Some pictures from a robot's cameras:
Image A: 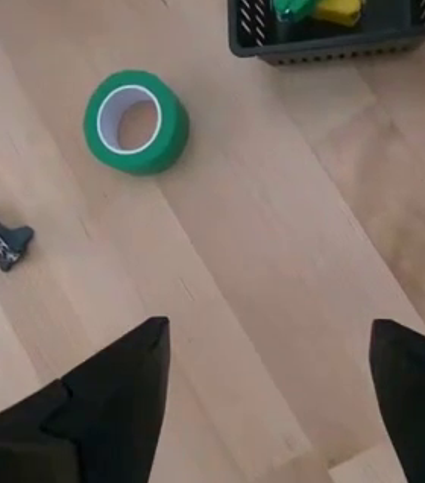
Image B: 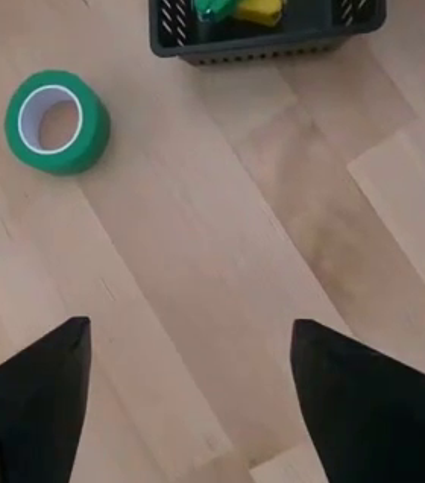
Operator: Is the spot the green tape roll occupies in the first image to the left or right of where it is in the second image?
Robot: right
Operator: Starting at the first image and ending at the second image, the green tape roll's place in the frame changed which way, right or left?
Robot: left
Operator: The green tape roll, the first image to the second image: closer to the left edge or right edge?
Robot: left edge
